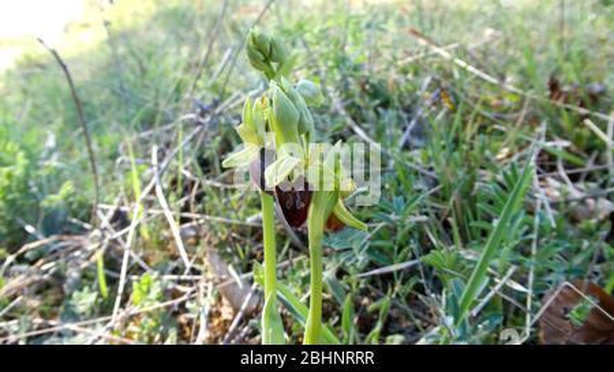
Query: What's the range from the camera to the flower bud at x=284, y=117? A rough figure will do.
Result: About 297 millimetres from the camera.
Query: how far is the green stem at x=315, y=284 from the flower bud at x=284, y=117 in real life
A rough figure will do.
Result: approx 47 millimetres
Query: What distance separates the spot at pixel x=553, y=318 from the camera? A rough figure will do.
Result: 388 millimetres, roughly.
